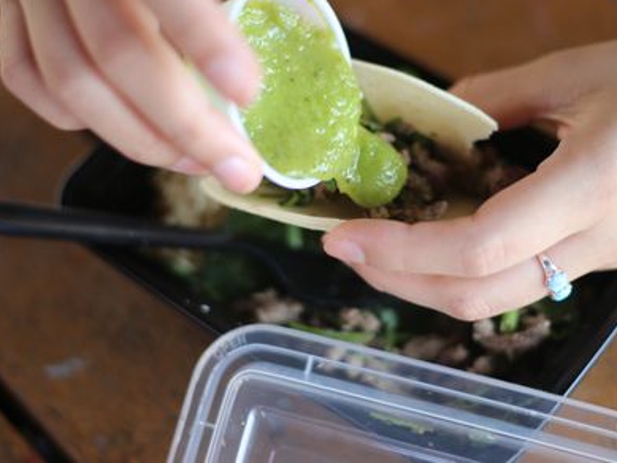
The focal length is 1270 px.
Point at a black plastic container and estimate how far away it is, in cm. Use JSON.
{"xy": [218, 317], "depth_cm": 46.1}
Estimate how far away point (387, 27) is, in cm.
53.6
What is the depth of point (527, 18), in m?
0.528
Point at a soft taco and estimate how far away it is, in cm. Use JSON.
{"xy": [417, 143], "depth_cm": 46.2}
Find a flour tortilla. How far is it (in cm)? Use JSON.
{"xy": [386, 105], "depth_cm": 46.1}
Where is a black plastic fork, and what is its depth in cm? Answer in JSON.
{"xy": [141, 232], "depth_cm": 47.0}
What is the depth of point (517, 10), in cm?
53.1
